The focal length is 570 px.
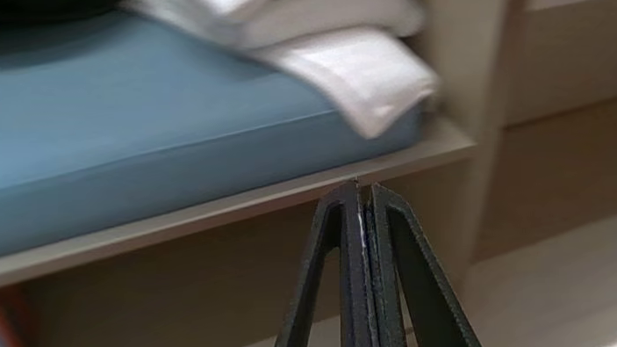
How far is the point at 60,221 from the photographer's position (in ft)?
1.799

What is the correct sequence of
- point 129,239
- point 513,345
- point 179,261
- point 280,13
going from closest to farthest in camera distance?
point 129,239 < point 280,13 < point 513,345 < point 179,261

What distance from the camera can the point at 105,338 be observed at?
2.906 feet

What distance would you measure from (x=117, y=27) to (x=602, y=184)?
0.972 metres

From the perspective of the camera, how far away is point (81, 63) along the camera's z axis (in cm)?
66.5

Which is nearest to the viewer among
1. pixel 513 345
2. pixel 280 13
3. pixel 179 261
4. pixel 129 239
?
pixel 129 239

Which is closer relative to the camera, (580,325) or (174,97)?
(174,97)

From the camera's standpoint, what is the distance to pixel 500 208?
114.6 cm

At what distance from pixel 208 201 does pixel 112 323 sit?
0.411 meters

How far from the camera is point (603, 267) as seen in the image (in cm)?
101.1

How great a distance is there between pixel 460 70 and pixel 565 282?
535 mm

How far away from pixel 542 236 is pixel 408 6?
595 mm

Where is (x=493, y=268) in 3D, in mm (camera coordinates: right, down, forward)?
(342, 176, 1046)

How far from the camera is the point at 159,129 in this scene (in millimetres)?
581

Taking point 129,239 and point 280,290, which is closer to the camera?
point 129,239

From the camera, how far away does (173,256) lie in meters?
1.036

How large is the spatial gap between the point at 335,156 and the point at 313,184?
4.1cm

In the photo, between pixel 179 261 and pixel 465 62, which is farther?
pixel 179 261

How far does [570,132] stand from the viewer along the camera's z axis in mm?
1309

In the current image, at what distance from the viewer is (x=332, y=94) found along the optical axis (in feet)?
2.022

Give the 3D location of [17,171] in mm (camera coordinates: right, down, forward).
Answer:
(-272, -1, 537)

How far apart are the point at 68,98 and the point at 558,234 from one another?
0.888 metres

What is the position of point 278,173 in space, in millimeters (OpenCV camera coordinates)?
(-34, 1, 643)
